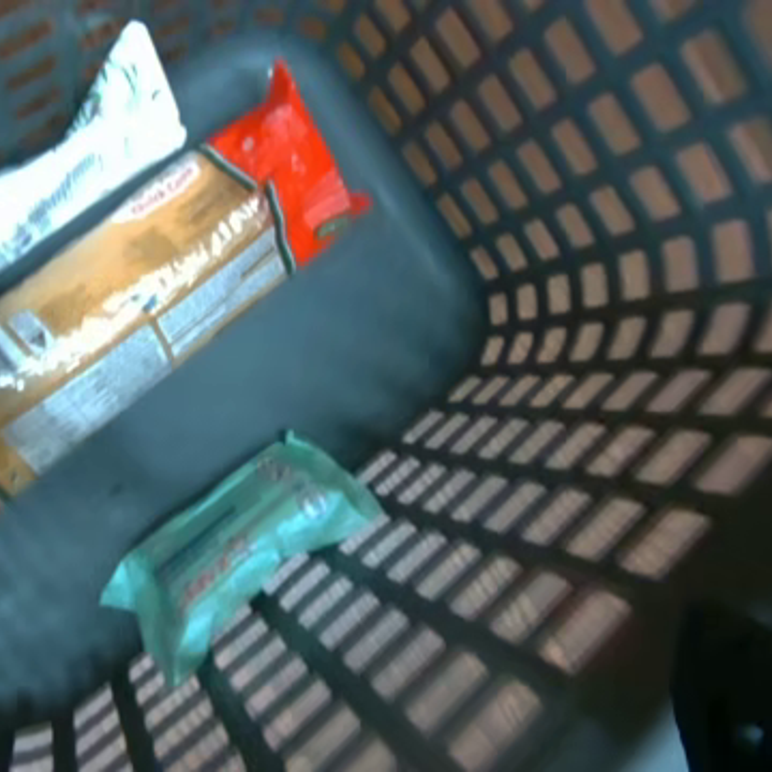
Question: Estimate the straight-line distance from the gripper tips to the basket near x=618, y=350. [meters]
Answer: 0.264

Question: Estimate the straight-line distance from the gripper tips to the green packet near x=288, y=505. [meters]
Answer: 0.227

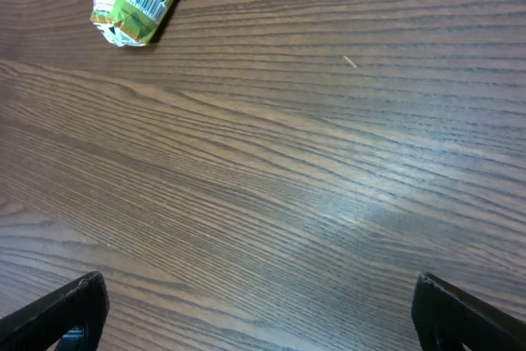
Question: Estimate the straight-line distance from the gripper tips to the barcode near x=156, y=14. [meters]
Answer: 0.289

